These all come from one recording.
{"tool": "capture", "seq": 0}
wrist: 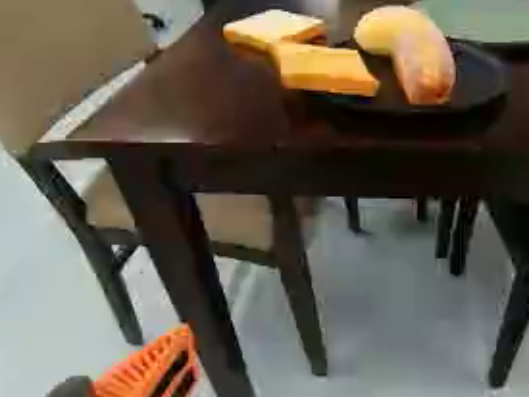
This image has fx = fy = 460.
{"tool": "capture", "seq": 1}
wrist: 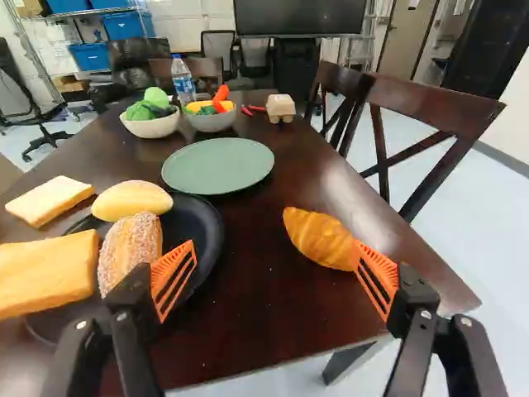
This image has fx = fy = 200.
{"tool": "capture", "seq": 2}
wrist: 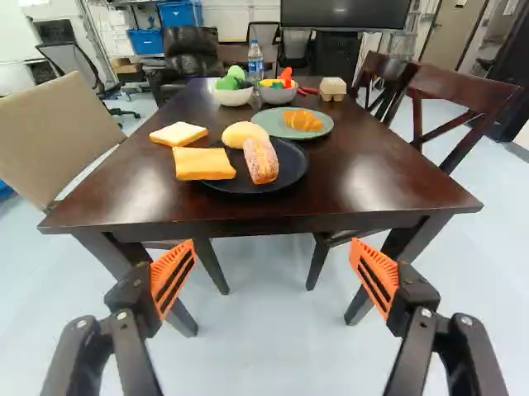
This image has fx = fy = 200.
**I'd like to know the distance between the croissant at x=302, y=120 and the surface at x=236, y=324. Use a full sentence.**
The distance of the croissant at x=302, y=120 from the surface at x=236, y=324 is about 31.4 inches.

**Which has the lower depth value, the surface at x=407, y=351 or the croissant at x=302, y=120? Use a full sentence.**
Comparing the surface at x=407, y=351 with the croissant at x=302, y=120, the nearer to the camera is the surface at x=407, y=351.

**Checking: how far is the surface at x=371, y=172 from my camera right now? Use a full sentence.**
From the lens, the surface at x=371, y=172 is about 16.7 inches away.

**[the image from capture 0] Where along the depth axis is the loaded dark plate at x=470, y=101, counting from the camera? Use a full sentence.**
The distance between the camera and the loaded dark plate at x=470, y=101 comes out to 18.1 inches.

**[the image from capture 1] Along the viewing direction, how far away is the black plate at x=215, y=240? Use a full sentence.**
From the lens, the black plate at x=215, y=240 is about 11.3 inches away.

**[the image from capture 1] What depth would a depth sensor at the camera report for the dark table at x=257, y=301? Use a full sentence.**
The distance between the camera and the dark table at x=257, y=301 comes out to 9.3 inches.

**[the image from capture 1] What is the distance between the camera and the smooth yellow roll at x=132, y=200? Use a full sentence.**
From where the picture was taken, the smooth yellow roll at x=132, y=200 is about 11.2 inches away.

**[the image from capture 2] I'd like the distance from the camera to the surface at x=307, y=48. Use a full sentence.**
From the lens, the surface at x=307, y=48 is about 122.8 inches away.

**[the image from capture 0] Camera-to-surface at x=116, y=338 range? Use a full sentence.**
The camera is separated from the surface at x=116, y=338 by 45.7 inches.

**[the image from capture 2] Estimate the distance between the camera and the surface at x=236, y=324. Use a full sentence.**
From the look of it, the surface at x=236, y=324 is 31.2 inches from the camera.

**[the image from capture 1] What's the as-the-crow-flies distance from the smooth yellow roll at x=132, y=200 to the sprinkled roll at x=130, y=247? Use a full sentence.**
The distance of the smooth yellow roll at x=132, y=200 from the sprinkled roll at x=130, y=247 is about 4.0 inches.

